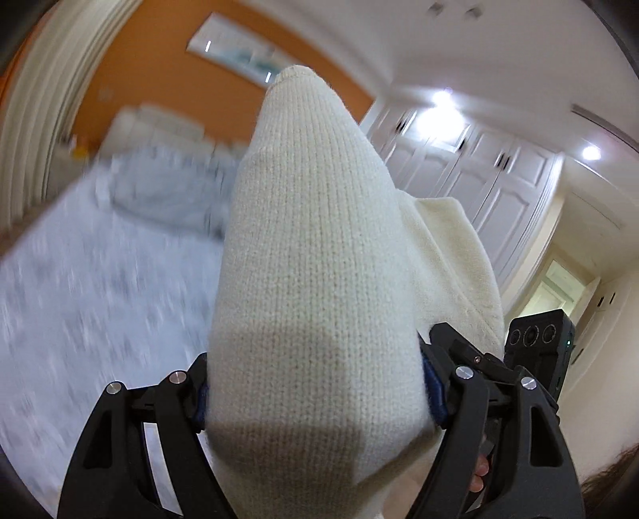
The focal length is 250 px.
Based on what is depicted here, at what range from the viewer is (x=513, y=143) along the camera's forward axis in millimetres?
1350

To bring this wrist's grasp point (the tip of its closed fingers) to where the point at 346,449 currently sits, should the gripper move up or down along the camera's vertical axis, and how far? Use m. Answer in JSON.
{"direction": "down", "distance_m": 0.030}

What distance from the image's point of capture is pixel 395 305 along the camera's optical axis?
0.093 metres

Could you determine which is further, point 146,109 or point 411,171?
point 411,171

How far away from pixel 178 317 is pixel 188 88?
1.816 meters

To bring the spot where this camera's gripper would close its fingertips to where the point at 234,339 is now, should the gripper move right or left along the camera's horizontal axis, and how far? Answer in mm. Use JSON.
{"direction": "left", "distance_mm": 30}

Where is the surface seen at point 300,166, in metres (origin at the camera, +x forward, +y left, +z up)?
(0.106, 0.008, 0.042)

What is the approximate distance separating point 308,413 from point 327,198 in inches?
3.23

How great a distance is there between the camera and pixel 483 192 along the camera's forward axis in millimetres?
1536

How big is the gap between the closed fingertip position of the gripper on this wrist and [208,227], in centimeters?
123.5

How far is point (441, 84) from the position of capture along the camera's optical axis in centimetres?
162.0

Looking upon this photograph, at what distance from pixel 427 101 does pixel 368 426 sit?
2.718m

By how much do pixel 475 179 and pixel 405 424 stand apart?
206.7cm

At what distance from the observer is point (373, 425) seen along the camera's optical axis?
0.224ft

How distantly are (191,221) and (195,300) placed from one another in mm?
547

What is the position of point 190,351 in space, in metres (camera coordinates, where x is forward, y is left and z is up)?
(0.573, 0.349, -0.251)

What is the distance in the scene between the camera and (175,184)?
1.203 meters

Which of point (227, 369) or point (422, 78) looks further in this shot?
point (422, 78)

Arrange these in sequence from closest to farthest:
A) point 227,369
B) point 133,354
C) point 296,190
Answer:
point 227,369, point 296,190, point 133,354

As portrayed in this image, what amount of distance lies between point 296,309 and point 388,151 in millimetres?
2524

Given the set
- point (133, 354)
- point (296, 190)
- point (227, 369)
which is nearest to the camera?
point (227, 369)

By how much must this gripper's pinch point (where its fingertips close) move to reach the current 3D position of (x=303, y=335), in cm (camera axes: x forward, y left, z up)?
(-5.2, 0.5, 1.0)

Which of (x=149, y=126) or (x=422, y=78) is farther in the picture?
(x=422, y=78)

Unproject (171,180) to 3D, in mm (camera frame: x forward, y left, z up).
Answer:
(1190, 857, 459)

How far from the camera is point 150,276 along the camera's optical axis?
0.708 meters

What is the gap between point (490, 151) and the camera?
150.5cm

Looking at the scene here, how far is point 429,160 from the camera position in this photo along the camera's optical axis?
1916mm
